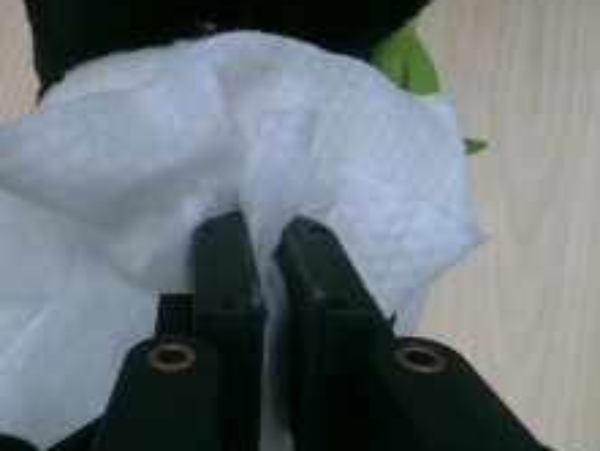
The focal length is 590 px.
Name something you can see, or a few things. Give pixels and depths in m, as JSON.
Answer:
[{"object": "white tissue", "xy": [175, 153], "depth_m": 0.103}]

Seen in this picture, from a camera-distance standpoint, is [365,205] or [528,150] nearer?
[365,205]

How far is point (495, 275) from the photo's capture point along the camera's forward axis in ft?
0.763

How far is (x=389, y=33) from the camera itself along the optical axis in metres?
0.150

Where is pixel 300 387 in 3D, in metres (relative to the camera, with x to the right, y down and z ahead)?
(0.000, 0.022, 0.082)

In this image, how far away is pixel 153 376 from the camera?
0.065 meters

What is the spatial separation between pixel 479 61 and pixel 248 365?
0.222m

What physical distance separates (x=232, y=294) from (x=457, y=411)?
0.030m

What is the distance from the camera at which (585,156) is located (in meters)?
0.249

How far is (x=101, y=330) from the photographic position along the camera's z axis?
0.333 feet

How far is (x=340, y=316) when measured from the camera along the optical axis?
2.95 inches

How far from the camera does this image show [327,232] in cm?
9.8

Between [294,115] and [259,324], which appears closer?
[259,324]

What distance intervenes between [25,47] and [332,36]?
0.190 m

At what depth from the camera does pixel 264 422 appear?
0.089 m

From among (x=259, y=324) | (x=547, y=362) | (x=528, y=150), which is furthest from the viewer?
(x=528, y=150)

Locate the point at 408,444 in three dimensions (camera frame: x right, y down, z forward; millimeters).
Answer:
(11, 22, 62)

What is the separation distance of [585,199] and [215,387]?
0.704ft
